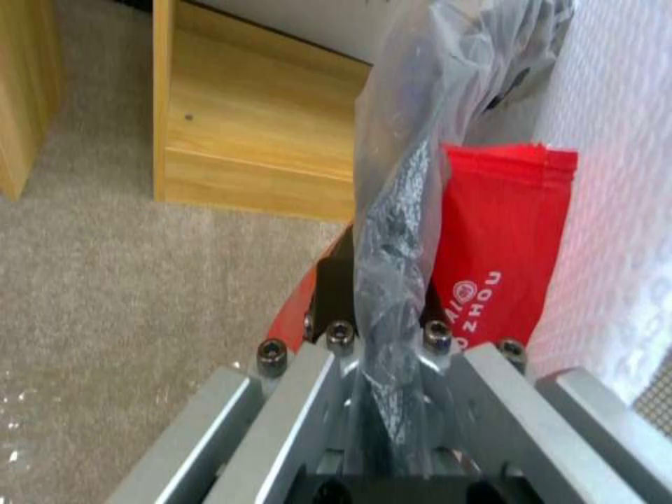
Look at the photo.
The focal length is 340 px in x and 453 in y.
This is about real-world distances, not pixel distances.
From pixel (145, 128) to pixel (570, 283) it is 0.720 metres.
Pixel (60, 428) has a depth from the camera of 0.390 metres.
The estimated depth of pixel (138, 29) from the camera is 0.799 metres.
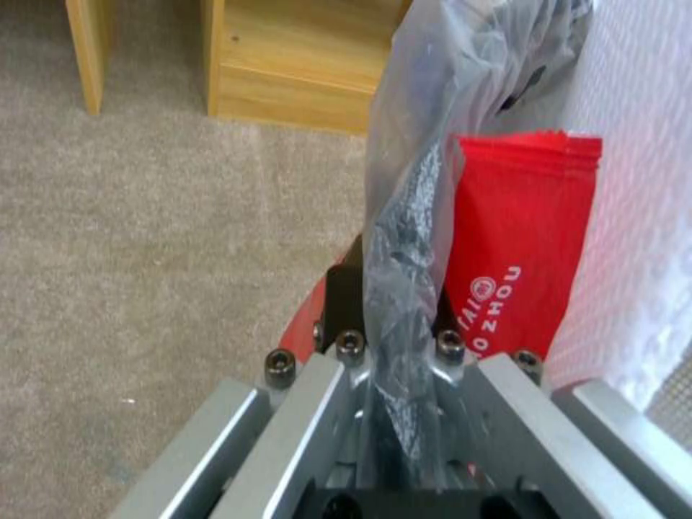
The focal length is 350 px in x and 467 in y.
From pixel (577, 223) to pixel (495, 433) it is 0.072 metres.
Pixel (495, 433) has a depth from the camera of 0.077 metres.
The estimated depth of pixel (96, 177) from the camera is 0.541 metres.
